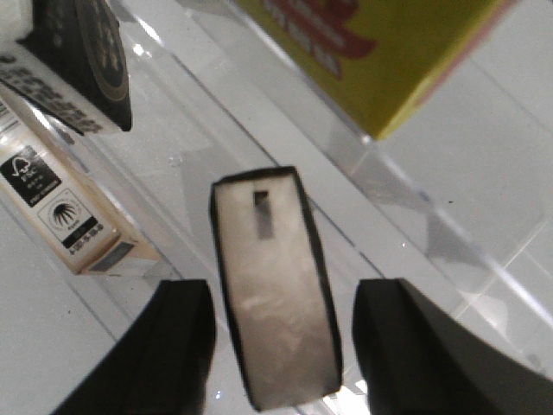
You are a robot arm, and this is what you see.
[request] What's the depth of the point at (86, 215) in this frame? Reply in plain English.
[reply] The estimated depth of the point at (86, 215) from the camera is 165 millimeters.
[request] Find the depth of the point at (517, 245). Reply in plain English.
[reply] From the viewpoint of this photo, the point at (517, 245) is 260 millimeters away.
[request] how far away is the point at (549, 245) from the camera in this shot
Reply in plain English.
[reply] From the viewpoint of this photo, the point at (549, 245) is 261 millimeters away.
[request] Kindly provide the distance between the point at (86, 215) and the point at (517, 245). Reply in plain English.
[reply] The segment joining the point at (86, 215) and the point at (517, 245) has a length of 240 millimeters.
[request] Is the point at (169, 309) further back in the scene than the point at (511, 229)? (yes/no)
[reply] No
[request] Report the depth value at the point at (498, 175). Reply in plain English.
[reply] The depth at the point at (498, 175) is 268 millimeters.
